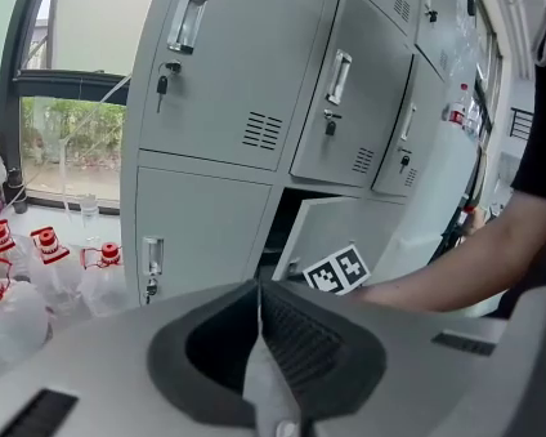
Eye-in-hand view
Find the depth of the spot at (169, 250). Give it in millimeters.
Close to 394 mm.
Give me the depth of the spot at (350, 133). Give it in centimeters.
The camera is 41.4 cm from the spot at (350, 133).
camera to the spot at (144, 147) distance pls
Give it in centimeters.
27.3 cm from the camera.
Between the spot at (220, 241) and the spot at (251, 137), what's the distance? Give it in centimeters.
Roughly 24.0 cm.
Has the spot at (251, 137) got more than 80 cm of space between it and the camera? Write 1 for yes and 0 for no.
0
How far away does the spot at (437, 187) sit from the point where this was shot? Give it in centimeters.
Close to 67.6 cm.
